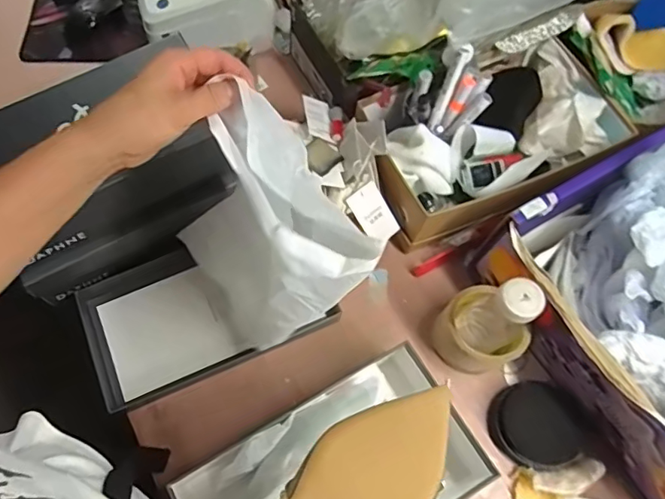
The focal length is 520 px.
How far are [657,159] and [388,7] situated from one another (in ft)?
1.198

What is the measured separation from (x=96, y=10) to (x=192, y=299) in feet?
1.788

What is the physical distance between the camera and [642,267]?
609 millimetres

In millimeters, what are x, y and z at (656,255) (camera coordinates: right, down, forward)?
(316, 5, 570)

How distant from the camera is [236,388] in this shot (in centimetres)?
64.3

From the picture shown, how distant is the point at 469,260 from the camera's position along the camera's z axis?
72.0 cm

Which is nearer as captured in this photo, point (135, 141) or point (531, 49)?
point (135, 141)

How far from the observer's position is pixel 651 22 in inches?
30.58

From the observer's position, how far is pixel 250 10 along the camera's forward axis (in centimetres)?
74.4

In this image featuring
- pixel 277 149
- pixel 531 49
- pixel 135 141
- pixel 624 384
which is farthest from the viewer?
pixel 531 49

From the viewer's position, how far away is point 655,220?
569mm

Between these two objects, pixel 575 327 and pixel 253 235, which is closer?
pixel 575 327

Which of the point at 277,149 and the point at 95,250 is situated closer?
the point at 277,149

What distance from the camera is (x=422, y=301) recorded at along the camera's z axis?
701 mm

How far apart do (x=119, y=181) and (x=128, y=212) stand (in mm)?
60

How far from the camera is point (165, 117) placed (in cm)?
35.7

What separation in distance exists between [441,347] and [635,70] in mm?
475

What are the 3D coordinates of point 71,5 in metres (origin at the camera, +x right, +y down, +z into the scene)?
(-0.439, -0.408, 0.800)

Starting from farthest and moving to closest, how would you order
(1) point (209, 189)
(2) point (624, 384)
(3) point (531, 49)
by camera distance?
(3) point (531, 49), (1) point (209, 189), (2) point (624, 384)

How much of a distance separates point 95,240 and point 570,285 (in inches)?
21.89

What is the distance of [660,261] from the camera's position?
574 millimetres

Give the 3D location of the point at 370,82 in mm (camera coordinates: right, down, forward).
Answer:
(43, -217, 679)

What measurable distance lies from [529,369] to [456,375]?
0.294 feet
